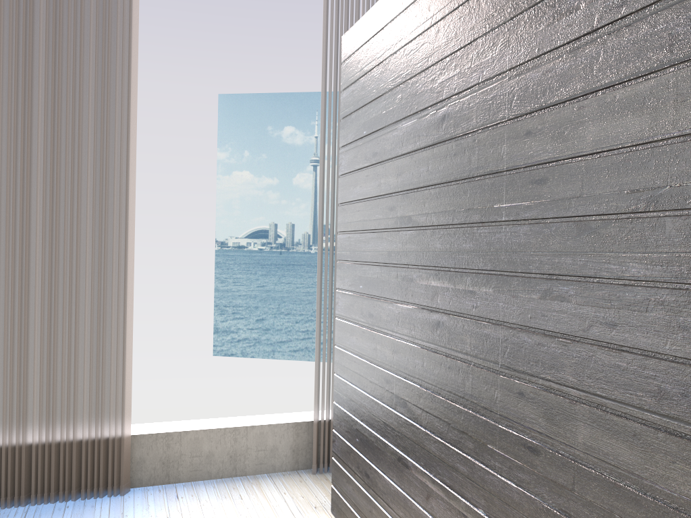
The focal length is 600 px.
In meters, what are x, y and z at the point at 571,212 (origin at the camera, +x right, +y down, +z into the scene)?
(0.48, -0.10, 1.27)

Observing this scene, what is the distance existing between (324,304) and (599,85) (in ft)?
6.99

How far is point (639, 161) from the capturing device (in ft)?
3.63

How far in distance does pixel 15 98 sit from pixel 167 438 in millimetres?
1736

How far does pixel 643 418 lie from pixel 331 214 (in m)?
2.22

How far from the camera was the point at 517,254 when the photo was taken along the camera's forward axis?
144 centimetres

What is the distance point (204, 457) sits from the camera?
304 cm

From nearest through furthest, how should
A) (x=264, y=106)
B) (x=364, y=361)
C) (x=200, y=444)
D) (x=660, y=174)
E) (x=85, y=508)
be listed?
(x=660, y=174), (x=364, y=361), (x=85, y=508), (x=200, y=444), (x=264, y=106)

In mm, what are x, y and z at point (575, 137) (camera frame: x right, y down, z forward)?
(487, -257, 1264)

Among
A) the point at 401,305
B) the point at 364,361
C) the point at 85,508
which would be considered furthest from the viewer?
the point at 85,508

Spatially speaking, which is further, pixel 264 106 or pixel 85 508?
pixel 264 106

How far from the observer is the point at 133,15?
2.81 m

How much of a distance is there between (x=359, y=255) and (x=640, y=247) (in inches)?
55.7

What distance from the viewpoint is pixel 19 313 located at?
2663 millimetres

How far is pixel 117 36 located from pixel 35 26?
34 centimetres

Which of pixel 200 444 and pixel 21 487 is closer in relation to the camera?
pixel 21 487

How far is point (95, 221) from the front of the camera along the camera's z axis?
2.77 meters

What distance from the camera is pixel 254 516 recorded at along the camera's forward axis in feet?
8.68

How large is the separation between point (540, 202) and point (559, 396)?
44cm

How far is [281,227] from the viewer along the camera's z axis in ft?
108

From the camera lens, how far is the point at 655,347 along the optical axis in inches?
41.9

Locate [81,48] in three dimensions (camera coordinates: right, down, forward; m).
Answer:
(-1.21, -0.96, 2.73)

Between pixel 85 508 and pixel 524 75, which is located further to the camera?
pixel 85 508
